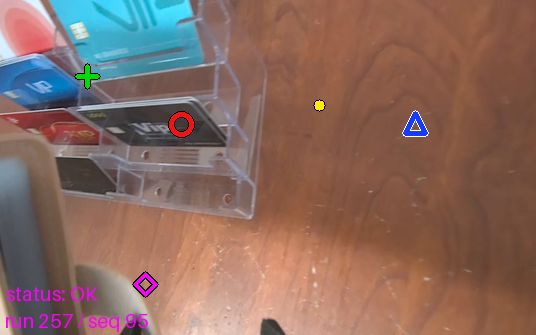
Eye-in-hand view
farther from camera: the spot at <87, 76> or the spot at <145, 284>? the spot at <145, 284>
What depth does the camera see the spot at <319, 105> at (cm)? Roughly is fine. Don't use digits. twenty centimetres
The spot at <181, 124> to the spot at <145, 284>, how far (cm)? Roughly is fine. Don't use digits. thirteen centimetres
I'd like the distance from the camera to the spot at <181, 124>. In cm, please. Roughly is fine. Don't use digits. sixteen centimetres
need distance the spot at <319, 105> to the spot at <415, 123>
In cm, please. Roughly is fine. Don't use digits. five centimetres
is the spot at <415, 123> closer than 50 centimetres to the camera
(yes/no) yes
